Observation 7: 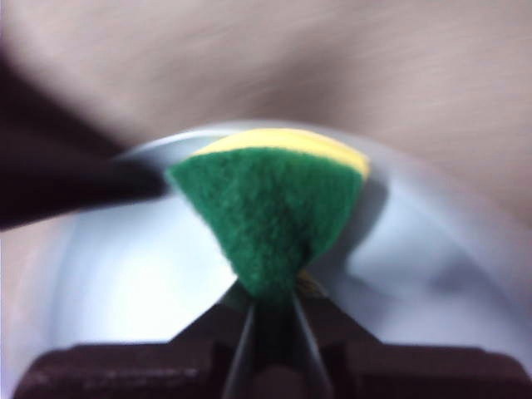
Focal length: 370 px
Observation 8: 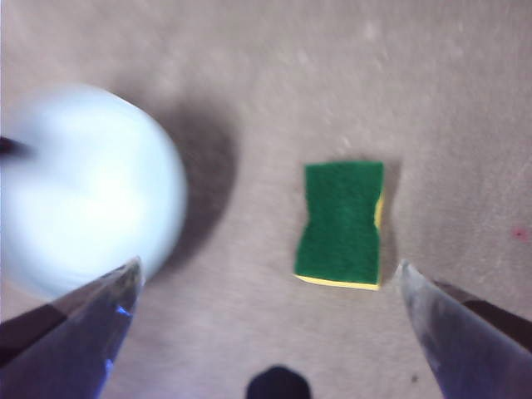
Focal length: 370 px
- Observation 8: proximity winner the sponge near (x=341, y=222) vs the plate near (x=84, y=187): sponge
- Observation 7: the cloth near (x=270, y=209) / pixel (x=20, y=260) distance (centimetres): 24.1
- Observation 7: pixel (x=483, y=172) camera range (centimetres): 24.7
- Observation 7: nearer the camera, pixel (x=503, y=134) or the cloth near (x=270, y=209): cloth near (x=270, y=209)
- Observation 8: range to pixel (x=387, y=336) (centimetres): 29.0
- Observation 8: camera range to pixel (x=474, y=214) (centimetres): 29.6
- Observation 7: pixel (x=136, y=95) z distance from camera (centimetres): 31.7
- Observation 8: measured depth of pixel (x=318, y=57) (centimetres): 39.5
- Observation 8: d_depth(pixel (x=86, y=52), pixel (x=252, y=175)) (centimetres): 15.9
